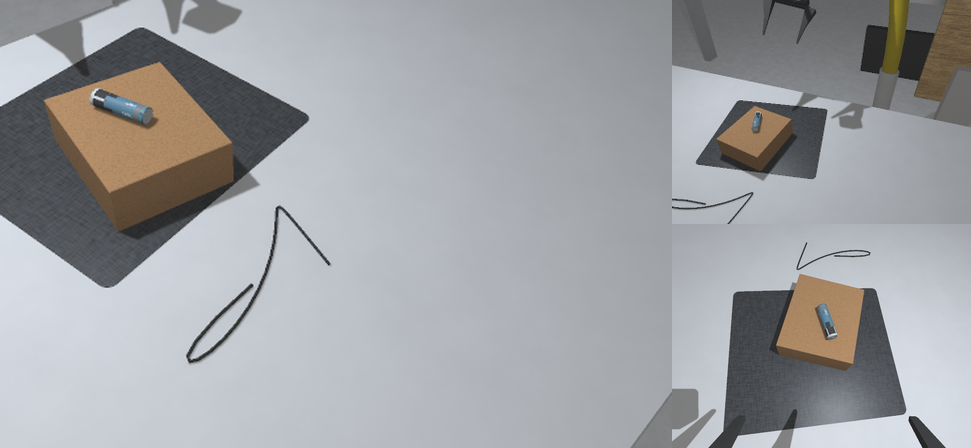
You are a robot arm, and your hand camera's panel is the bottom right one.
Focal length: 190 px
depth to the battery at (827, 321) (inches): 14.1
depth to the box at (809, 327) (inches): 14.7
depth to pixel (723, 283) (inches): 18.3
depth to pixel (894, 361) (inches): 17.1
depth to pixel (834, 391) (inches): 15.5
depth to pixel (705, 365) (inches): 15.2
